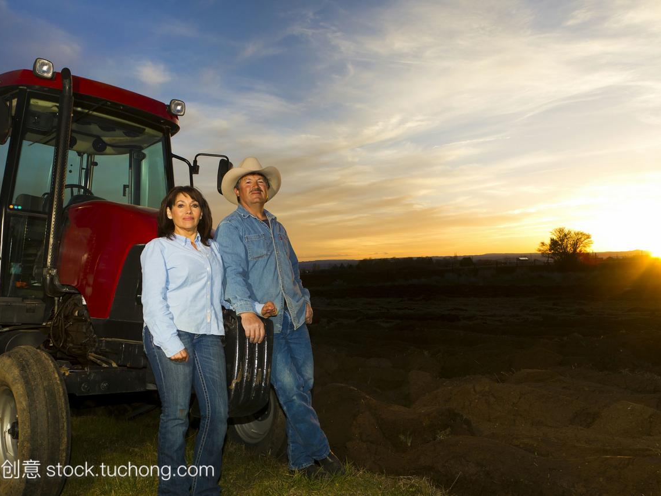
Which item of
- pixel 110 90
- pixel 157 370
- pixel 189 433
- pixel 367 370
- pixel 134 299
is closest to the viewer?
pixel 157 370

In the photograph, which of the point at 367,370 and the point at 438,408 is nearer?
the point at 438,408

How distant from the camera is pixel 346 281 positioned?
41870mm

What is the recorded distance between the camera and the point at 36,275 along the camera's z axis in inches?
177

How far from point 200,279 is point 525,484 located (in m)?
2.55

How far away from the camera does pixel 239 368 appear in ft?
11.4

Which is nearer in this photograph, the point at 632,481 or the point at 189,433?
the point at 632,481

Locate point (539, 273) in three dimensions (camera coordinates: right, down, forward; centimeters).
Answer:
(1362, 167, 3994)

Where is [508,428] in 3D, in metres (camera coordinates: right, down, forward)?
(1.62, 1.64, 5.57)

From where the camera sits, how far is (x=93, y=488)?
13.6 ft

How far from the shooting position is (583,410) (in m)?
5.84

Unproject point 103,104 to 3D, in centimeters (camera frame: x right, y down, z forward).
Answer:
(-173, -110, 463)

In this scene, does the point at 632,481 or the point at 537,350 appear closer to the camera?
the point at 632,481

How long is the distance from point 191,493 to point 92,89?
3022mm

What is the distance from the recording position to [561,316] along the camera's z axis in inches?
748

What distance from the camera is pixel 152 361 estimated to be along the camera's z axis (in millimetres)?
3189

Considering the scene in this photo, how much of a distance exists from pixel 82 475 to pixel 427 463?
2509mm

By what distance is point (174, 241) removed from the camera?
3.26 m

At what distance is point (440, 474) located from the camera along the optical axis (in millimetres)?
4249

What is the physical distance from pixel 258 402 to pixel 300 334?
1.81 ft

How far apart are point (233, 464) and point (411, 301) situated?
23243mm

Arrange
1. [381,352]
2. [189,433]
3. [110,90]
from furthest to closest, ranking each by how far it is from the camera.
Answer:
[381,352]
[189,433]
[110,90]

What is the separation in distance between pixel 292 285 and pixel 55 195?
70.4 inches
